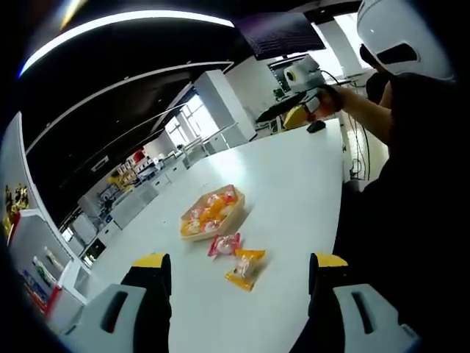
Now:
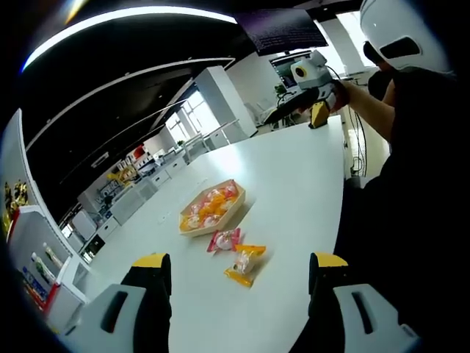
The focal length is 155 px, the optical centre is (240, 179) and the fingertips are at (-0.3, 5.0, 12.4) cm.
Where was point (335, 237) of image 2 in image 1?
[334, 241]
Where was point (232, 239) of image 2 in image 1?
[232, 244]
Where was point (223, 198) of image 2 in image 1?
[223, 203]
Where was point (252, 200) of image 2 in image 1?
[252, 205]
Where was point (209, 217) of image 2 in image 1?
[209, 222]
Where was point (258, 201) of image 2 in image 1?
[257, 205]
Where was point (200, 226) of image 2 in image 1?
[201, 231]
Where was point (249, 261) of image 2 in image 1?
[249, 265]
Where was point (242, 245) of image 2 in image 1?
[242, 249]
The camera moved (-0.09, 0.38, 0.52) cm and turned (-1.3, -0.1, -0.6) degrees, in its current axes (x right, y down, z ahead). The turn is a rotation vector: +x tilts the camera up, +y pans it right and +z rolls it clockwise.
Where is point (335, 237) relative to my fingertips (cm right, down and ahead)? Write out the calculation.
Same point in image 1: (334, 241)
Lens distortion: too large to triangulate
Depth by eye ≈ 18.4 cm
Right of the camera ≈ 14.1 cm
Down from the camera ≈ 8.6 cm
From the fingertips = (right, down, depth) - fingertips = (14.1, 8.6, 18.4) - (-0.3, 5.0, 12.4) = (14.4, 3.6, 6.0) cm
Would the fingertips close on that exact spot? no
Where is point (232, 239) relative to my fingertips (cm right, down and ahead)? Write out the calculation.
Same point in image 1: (232, 244)
Lens distortion: small
Corrected for the turn = (232, 244) rotated by (1.3, 0.1, 0.6) degrees = (232, 240)
Shift in y = 240 - 239 = 1 px, too small to triangulate
Depth by eye ≈ 26.7 cm
Right of the camera ≈ -1.4 cm
Down from the camera ≈ 10.9 cm
From the fingertips = (right, down, depth) - fingertips = (-1.4, 10.9, 26.7) - (-0.3, 5.0, 12.4) = (-1.1, 5.9, 14.3) cm
Would the fingertips close on that exact spot? no
